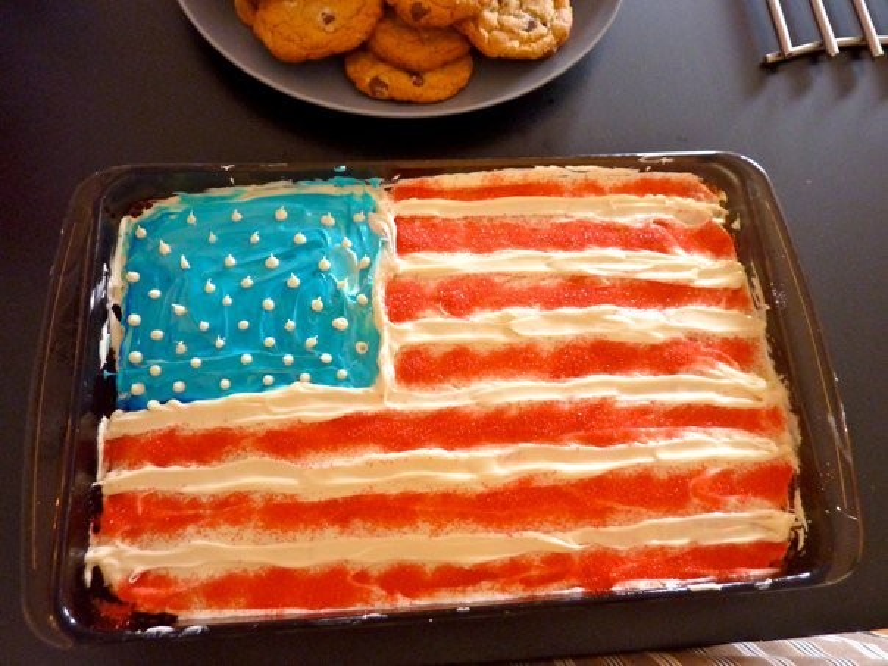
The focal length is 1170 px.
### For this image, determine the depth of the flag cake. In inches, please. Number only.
22

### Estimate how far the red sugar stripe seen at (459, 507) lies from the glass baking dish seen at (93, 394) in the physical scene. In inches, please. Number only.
7

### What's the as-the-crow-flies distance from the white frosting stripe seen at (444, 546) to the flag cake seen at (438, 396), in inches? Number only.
3

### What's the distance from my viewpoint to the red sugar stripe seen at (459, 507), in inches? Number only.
21

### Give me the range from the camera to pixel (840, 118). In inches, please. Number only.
26

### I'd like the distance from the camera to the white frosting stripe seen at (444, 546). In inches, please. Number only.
20

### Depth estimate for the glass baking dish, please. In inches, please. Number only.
21

